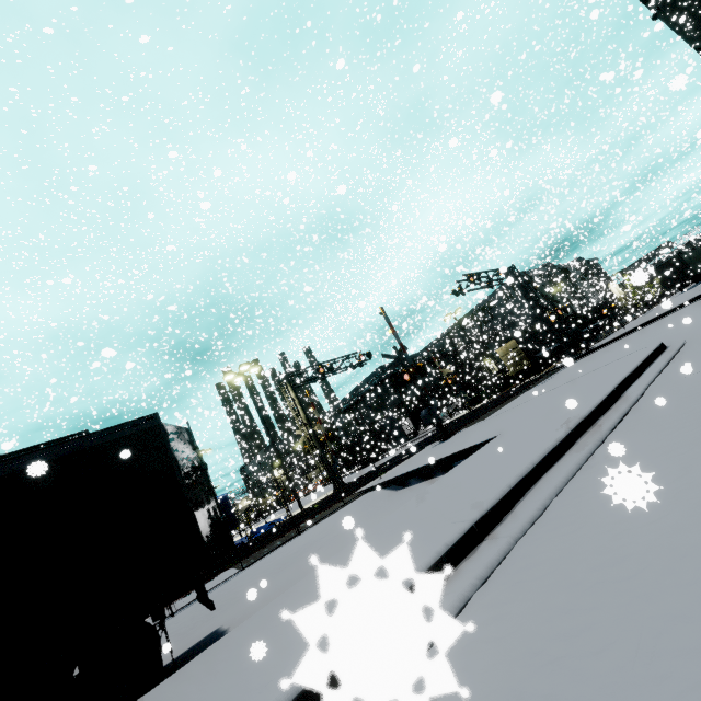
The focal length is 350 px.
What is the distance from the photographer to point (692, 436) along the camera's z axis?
3.60 meters

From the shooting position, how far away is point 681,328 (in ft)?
40.9

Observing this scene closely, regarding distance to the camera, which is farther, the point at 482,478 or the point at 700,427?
the point at 482,478

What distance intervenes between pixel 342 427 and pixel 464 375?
22623 millimetres

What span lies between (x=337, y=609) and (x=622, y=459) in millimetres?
5007

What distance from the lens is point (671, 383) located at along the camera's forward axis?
599cm

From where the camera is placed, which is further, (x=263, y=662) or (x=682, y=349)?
(x=682, y=349)

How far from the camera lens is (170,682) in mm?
3922

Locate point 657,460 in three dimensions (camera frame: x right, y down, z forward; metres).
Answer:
(3.07, 1.10, 3.50)

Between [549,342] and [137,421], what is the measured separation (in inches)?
1654

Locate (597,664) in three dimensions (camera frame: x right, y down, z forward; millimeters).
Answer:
(1218, 1548, 1729)

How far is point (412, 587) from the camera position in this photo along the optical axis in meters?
3.10

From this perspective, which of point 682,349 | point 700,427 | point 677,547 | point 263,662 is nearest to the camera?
point 677,547

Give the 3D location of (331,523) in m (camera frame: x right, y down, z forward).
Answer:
(-0.62, 5.62, 11.42)

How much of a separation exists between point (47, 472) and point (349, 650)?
6998 mm

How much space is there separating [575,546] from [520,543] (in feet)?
1.99

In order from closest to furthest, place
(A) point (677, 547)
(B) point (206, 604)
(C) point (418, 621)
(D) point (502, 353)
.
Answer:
(C) point (418, 621) < (A) point (677, 547) < (B) point (206, 604) < (D) point (502, 353)

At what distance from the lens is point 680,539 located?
7.38 ft

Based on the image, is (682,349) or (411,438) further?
(411,438)

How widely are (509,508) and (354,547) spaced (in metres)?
2.62

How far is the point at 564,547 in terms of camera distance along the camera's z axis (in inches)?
113

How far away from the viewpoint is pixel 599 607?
2.07m

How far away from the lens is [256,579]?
9.62 metres
